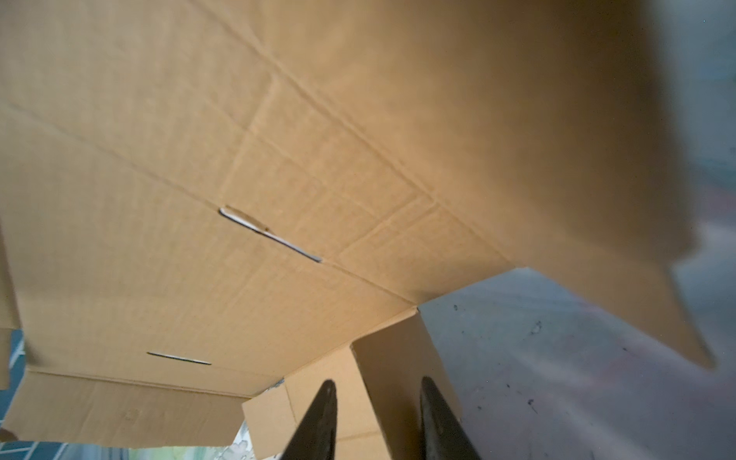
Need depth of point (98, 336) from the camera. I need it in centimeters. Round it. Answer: Maybe 13 centimeters.
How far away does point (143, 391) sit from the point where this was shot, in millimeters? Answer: Close to 201 millimeters.
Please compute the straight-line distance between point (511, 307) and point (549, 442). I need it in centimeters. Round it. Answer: My estimate is 6 centimeters.
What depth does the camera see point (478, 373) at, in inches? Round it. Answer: Point (478, 373) sits about 6 inches away.
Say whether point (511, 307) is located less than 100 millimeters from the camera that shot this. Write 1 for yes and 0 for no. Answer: 0
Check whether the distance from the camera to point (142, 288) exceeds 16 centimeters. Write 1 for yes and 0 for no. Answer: 0
